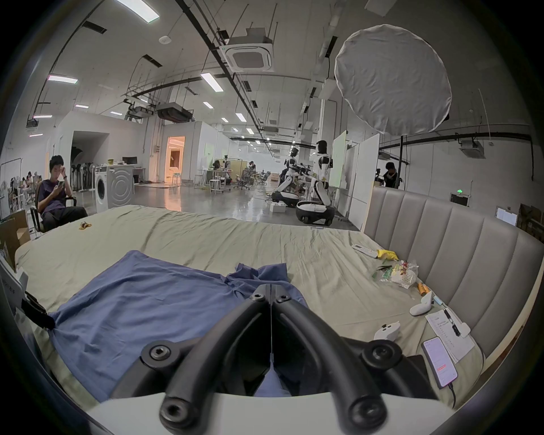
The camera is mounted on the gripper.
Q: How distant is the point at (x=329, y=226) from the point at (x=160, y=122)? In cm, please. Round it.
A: 844 cm
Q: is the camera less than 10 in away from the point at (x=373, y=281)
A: Nope
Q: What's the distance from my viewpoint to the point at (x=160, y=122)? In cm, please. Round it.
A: 559 cm
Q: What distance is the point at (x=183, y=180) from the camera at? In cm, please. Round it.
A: 639 cm
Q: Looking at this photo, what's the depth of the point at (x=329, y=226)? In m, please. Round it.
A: 2.90 m
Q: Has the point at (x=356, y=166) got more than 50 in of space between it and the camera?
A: Yep
